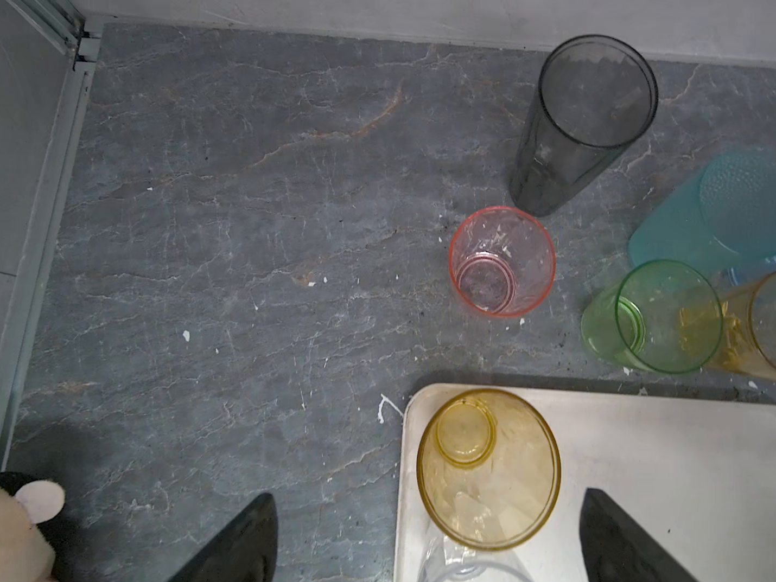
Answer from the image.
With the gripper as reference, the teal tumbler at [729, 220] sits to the right.
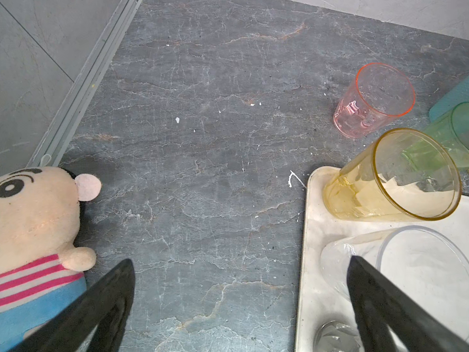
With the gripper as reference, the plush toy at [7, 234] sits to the left.
